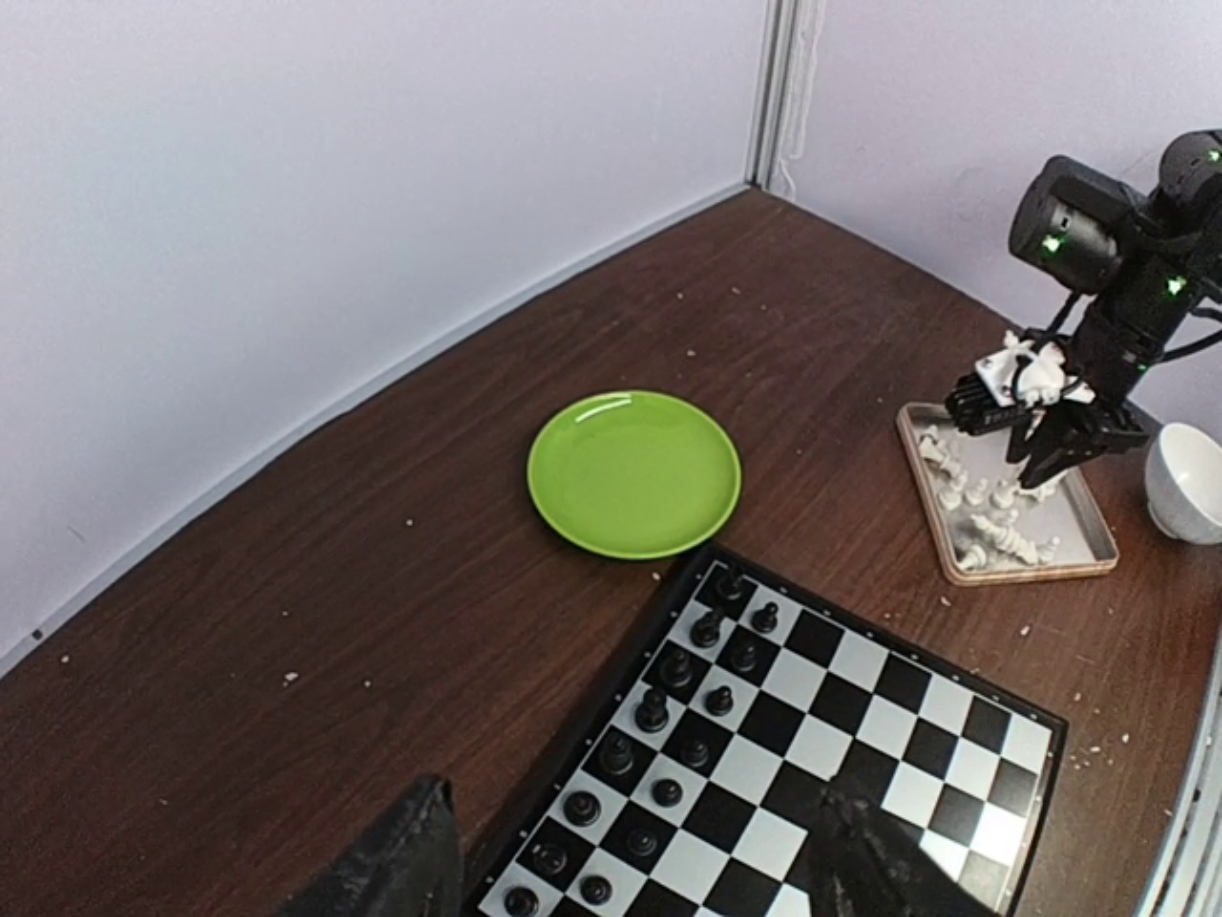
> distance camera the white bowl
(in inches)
approximately 17.5in
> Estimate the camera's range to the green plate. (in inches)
approximately 18.3in
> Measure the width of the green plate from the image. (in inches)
approximately 5.9in
